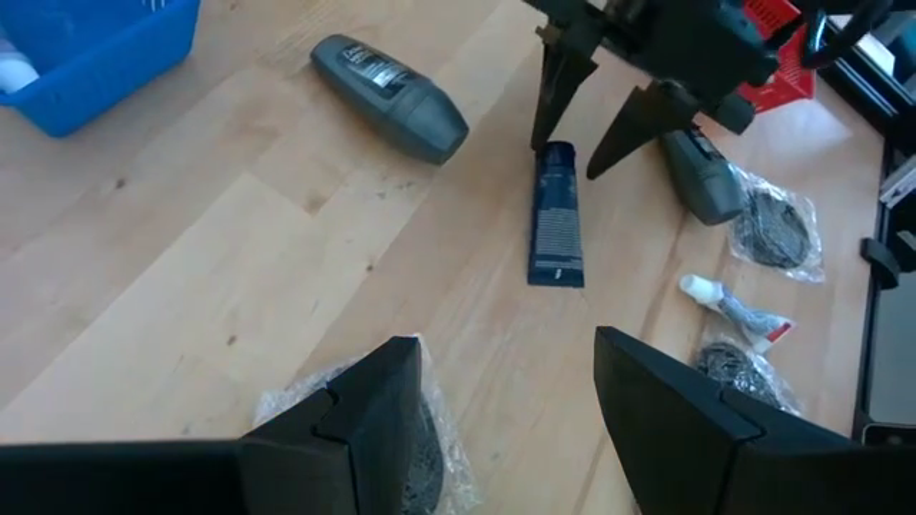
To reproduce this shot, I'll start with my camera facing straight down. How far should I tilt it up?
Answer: 28°.
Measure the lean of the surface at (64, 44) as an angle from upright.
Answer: 89°.
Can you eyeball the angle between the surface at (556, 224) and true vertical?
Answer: 75°.
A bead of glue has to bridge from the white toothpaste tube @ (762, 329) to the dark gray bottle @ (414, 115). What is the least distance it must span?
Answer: 205 millimetres.
